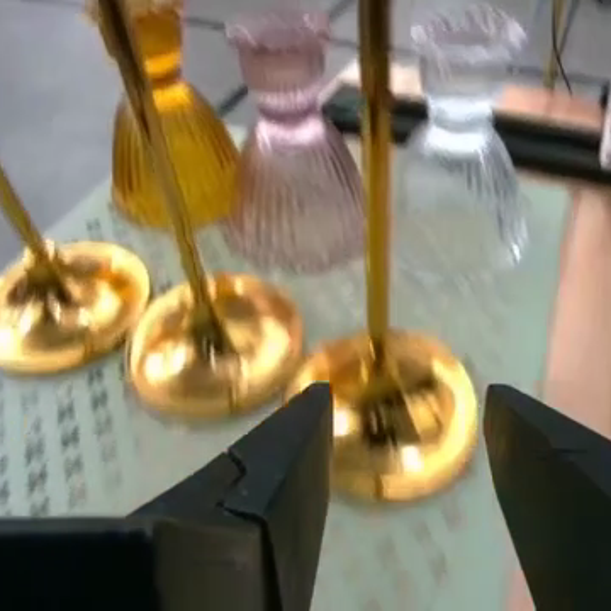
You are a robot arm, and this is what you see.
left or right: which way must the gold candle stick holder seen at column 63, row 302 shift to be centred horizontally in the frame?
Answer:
Right.
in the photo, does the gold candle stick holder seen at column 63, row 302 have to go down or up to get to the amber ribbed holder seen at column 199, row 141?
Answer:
Up.
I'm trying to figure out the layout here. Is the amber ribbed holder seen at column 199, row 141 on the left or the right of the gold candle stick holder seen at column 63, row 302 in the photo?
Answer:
Right.
